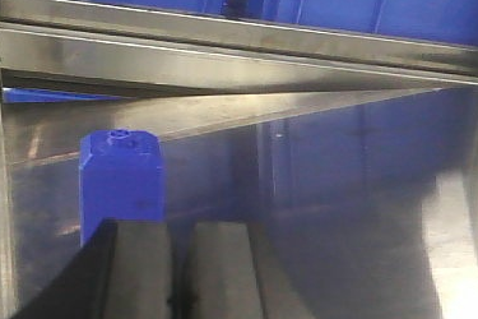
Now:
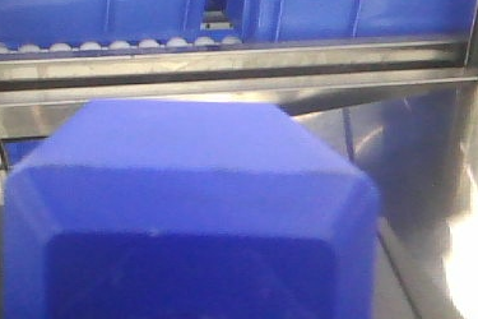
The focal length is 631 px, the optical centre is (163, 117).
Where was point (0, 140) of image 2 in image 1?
[0, 70]
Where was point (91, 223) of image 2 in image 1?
moved
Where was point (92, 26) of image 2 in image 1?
out of view
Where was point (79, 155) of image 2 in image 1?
moved
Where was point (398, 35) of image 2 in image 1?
[421, 39]
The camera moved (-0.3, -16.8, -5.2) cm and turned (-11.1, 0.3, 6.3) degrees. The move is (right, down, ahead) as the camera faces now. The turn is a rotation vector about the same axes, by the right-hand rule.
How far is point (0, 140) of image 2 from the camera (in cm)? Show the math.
Match in image 1: (0, 70)
Lens distortion: small
Without the rotation = (0, 70) rotated by (11.1, -0.3, -6.3) degrees = (-20, -37)
Parallax in y = -37 - 140 = -177 px
Pixels from centre = -37 - 117 = -154 px
Depth = (focal length · move down - pixels from centre · move ahead) / parallax = (631 · (-16.8) - (-154) · (-5.2)) / (-177) = (-10600.8 - 800.8) / (-177) = -11401.6 / (-177) = 64.4 cm
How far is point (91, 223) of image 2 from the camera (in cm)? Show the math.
Match in image 1: it moved, so can't triangulate
Depth by eye ≈ 6.8 cm
